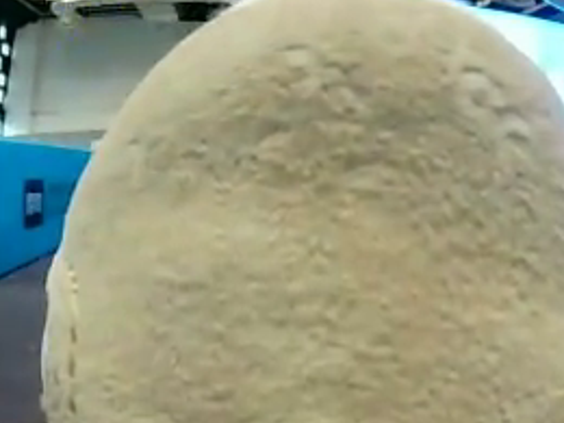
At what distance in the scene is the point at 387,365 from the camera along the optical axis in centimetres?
4.3

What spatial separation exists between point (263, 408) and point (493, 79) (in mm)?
46

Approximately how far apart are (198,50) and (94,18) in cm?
737.1

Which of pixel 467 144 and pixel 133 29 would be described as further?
pixel 133 29

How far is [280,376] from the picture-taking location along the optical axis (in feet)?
0.14

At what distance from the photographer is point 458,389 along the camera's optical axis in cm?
4.2

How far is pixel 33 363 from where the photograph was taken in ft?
0.72

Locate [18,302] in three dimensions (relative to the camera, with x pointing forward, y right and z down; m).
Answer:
(0.324, -0.215, 0.063)

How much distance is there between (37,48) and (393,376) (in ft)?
24.65

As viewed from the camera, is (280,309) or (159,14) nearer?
(280,309)

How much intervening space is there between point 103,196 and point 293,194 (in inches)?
0.84

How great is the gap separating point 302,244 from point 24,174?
0.50 meters

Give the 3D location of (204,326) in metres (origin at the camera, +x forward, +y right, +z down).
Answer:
(0.044, -0.008, 0.011)

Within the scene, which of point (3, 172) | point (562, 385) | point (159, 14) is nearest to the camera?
point (562, 385)

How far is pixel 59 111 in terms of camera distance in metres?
6.16

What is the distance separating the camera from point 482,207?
0.05m

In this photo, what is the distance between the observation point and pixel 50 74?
20.014 feet

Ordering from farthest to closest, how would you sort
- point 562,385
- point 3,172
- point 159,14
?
1. point 159,14
2. point 3,172
3. point 562,385

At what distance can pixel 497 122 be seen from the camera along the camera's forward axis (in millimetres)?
49

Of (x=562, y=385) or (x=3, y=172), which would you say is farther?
(x=3, y=172)

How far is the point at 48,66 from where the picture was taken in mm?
6089

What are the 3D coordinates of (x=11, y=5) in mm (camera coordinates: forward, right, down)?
(5606, -3996, -3366)

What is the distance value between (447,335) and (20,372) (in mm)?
236
